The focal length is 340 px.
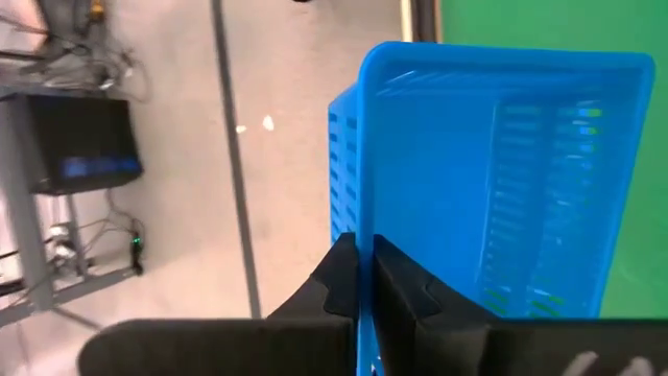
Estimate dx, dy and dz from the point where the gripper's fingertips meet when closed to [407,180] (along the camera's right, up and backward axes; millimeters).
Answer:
(24, 24, -55)

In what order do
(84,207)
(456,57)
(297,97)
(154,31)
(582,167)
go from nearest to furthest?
1. (456,57)
2. (582,167)
3. (297,97)
4. (154,31)
5. (84,207)

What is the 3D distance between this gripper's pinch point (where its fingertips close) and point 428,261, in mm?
78

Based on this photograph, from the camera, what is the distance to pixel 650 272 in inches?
10.13

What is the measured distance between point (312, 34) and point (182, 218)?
124.9 centimetres

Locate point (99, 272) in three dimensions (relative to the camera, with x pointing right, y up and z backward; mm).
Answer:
(-1640, -559, -2313)

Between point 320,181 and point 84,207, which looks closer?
point 320,181

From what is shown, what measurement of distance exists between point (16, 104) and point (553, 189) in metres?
2.12

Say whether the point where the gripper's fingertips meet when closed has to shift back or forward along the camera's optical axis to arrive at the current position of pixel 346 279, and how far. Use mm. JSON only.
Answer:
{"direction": "back", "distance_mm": 37}

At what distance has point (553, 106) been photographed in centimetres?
14.0

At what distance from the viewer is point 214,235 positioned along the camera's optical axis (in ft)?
5.87

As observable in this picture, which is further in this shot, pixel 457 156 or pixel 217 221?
pixel 217 221

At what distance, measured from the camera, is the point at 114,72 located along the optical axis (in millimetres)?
1960

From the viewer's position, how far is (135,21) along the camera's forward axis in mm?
1783

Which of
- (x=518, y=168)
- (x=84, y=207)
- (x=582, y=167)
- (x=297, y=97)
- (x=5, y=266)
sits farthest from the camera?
(x=84, y=207)

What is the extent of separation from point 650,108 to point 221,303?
6.421ft

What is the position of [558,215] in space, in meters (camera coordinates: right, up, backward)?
(0.095, -0.011, -0.144)

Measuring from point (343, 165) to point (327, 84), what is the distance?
48.91 inches

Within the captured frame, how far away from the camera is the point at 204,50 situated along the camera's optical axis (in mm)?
1578

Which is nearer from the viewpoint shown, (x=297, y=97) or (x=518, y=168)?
(x=518, y=168)

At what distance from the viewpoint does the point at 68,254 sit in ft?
6.79

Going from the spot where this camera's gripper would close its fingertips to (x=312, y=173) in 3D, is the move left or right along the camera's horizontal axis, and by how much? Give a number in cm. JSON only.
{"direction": "left", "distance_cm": 11.0}

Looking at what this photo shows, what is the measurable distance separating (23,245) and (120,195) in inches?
23.13

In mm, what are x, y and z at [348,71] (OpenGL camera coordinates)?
(41, 440, -1242)

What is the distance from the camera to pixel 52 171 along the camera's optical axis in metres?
1.60

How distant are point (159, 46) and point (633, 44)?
1970 mm

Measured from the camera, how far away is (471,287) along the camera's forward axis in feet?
0.60
